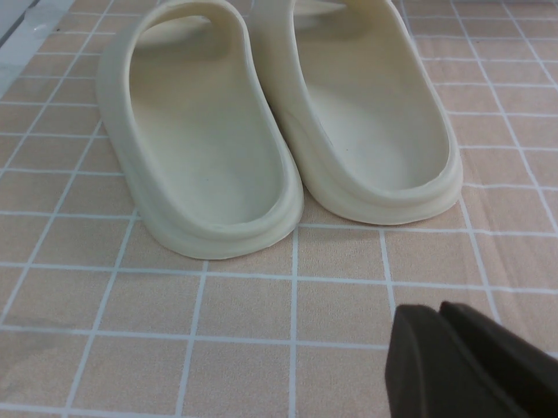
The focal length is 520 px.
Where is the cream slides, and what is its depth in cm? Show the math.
Location: (215, 128)
Edges: (118, 159), (268, 106)
Span in the image = √((268 - 118)² + (159 - 106)²) = 159 px
Physical span ≈ 9.5 cm
Distance from the camera = focal length × physical span / span in the image = 520 × 9.5 / 159 = 31.1 cm
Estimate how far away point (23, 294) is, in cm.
27.4
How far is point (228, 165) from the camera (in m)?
0.31
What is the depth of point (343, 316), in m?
0.26
